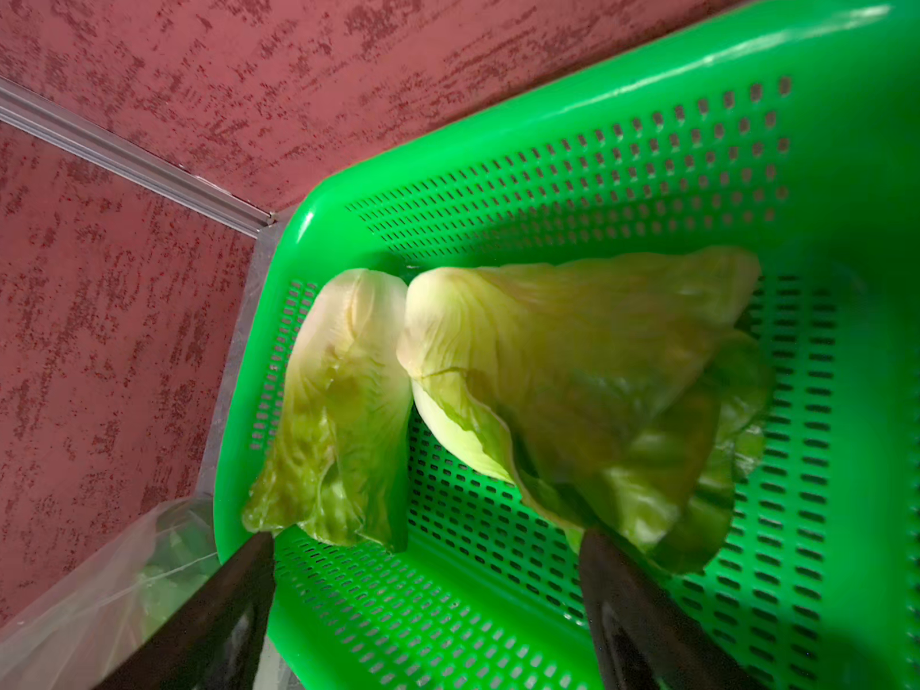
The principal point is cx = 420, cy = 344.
Prompt: Please provide the x, y, z coordinates, in meters, of the cabbage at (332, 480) in a frame centered at the closed fingertips of the gripper and aligned with the camera (x forward, y left, z up).
Response: (0.102, 0.045, -0.017)

